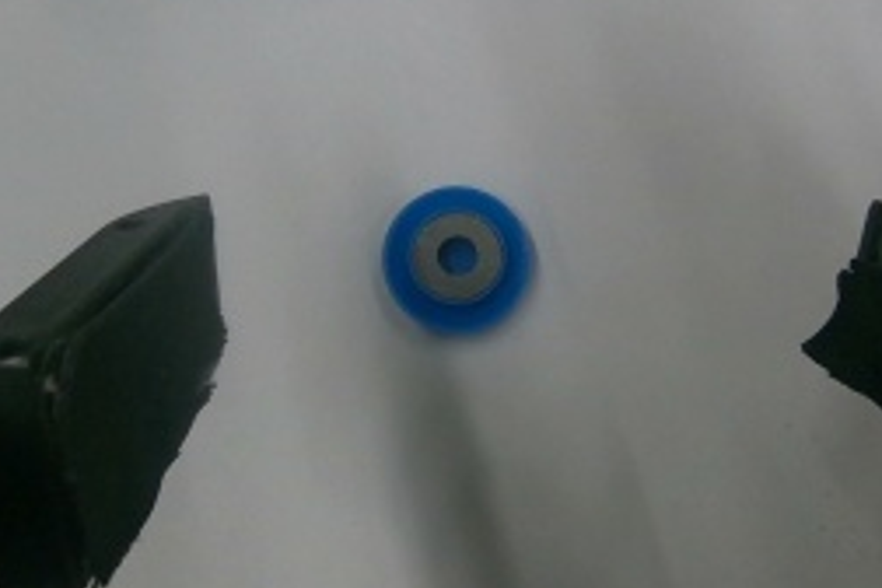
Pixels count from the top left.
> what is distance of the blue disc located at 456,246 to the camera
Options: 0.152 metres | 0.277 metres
0.152 metres
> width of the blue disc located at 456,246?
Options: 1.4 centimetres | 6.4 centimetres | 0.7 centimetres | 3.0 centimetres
3.0 centimetres
